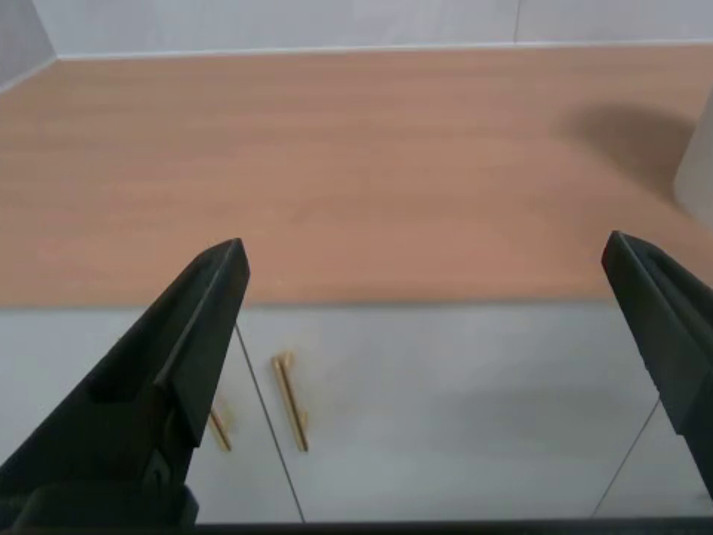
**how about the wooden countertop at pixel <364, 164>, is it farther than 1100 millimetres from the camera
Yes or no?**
No

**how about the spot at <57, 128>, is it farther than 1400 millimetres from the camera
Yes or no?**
No

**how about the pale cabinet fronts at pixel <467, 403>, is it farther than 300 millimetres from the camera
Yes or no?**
Yes

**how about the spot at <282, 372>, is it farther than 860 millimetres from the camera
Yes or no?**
No

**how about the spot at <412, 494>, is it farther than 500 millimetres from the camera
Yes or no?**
Yes

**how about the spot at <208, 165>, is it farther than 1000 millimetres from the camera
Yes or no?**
No

